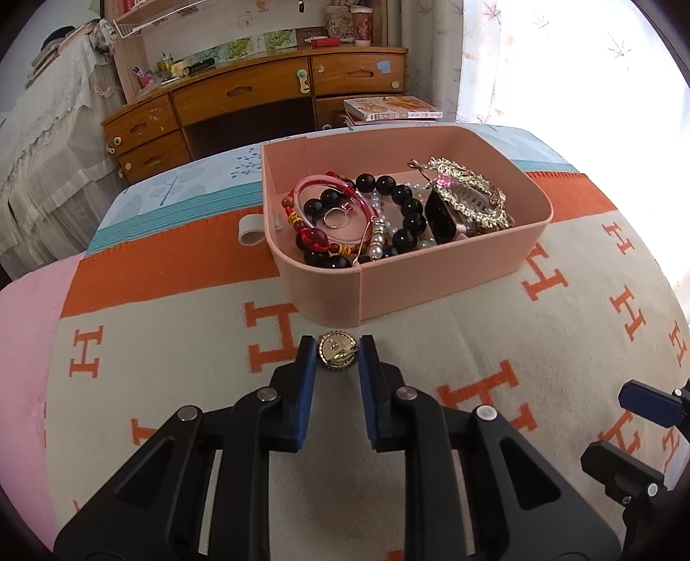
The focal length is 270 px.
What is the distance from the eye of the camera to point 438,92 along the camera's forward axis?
2.198ft

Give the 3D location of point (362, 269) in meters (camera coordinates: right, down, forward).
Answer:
(0.009, -0.001, 0.103)

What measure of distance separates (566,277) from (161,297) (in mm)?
299

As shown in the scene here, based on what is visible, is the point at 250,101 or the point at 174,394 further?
the point at 250,101

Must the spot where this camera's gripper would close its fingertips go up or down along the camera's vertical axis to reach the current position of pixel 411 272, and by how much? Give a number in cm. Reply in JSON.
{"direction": "up", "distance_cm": 3.4}

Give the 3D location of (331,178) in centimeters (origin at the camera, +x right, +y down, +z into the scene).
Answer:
(-0.5, -6.5, 17.9)

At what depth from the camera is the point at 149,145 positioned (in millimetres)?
752

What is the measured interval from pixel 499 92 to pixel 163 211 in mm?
664

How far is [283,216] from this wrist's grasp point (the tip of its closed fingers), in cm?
8.2

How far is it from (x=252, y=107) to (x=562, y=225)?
95.6 cm

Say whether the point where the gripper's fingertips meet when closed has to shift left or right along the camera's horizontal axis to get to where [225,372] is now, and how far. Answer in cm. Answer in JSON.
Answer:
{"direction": "left", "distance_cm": 6.0}

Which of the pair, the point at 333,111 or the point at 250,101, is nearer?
the point at 250,101

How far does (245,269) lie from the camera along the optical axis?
0.168 meters

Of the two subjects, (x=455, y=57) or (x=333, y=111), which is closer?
(x=455, y=57)

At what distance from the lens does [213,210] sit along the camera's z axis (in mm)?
215

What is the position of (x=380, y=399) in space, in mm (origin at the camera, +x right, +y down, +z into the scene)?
(13, 41, 77)

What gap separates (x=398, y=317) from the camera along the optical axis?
141 mm

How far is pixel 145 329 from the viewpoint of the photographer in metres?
0.142

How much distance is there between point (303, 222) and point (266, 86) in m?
0.855

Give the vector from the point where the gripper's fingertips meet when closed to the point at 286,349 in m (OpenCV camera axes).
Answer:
(-0.027, 0.006, 0.003)

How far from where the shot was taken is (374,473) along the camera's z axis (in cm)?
9.2

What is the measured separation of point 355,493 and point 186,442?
3.10 inches

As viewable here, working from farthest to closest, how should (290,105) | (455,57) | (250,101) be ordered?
(290,105) > (250,101) > (455,57)

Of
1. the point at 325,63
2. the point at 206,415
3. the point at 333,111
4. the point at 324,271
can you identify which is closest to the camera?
the point at 206,415

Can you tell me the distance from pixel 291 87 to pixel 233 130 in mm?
422

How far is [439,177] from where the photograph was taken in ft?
0.522

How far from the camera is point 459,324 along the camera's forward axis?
0.135 m
